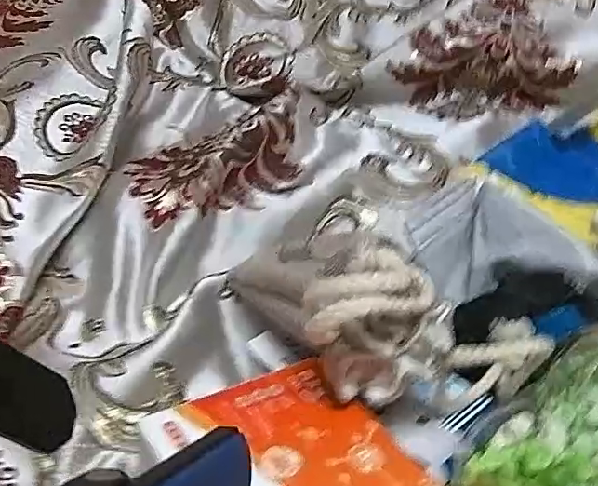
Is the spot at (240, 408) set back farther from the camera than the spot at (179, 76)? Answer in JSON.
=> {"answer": false}
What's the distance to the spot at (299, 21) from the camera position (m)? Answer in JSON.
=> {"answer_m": 0.622}
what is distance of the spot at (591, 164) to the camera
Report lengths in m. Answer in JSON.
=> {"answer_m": 0.470}
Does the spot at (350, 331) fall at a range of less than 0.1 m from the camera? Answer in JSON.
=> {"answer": false}
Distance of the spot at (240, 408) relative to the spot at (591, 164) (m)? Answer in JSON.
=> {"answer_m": 0.349}
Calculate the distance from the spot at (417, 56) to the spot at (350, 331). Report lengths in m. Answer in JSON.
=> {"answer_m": 0.399}
